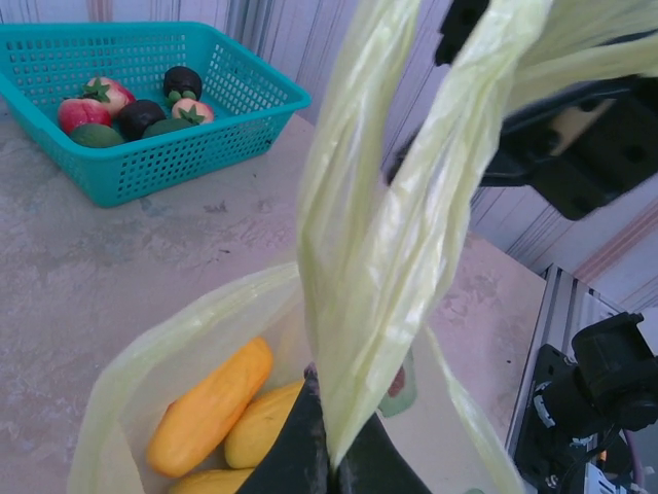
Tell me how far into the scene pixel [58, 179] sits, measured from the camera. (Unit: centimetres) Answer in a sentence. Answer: Seen from the camera, pixel [58, 179] lies at a depth of 47.0cm.
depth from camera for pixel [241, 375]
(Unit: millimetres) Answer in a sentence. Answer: Looking through the camera, pixel [241, 375] is about 324mm away.
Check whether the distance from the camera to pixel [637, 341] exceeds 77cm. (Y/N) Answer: N
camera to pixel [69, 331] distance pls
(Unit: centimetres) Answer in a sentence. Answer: The z-distance from the camera to pixel [69, 331] is 35.5cm.
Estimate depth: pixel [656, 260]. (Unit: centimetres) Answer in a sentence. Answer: The camera is separated from pixel [656, 260] by 61.7cm.
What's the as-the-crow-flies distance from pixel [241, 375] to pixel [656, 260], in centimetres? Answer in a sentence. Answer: Measured point to point, pixel [241, 375] and pixel [656, 260] are 65.8cm apart.
